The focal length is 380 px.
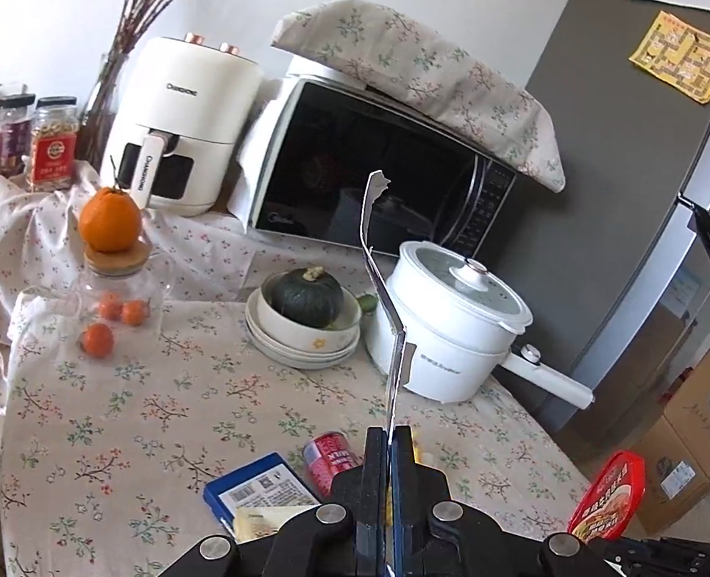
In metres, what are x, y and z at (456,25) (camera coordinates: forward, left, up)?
(0.731, -0.223, 0.661)

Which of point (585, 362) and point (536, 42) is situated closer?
point (585, 362)

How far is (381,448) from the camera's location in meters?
0.101

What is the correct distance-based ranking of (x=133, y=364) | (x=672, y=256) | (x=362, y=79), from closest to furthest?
(x=133, y=364)
(x=362, y=79)
(x=672, y=256)

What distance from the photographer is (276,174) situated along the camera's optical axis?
1.701 ft

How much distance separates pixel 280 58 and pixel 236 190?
289mm

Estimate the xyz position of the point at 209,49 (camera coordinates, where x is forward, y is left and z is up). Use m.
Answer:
(0.465, 0.231, 0.380)

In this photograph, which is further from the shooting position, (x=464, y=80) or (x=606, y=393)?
(x=606, y=393)

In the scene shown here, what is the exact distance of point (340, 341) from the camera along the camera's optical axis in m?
0.495

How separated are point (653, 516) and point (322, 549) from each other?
1.442 meters

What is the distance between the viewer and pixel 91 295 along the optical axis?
1.144ft

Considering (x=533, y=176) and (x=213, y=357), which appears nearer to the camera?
(x=213, y=357)

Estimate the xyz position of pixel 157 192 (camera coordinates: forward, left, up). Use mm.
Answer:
(534, 320, 164)

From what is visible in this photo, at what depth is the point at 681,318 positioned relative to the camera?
2.163 feet

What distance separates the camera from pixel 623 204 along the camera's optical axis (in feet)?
1.982

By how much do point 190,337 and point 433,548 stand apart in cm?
47.7

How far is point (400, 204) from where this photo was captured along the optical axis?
2.086 ft

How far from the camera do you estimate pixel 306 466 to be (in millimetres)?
368

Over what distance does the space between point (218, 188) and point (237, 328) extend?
0.874ft

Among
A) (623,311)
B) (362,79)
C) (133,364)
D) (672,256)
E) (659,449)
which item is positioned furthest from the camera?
(659,449)

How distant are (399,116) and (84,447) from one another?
0.591m

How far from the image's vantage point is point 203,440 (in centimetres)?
34.6

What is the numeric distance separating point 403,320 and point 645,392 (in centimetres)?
96.3
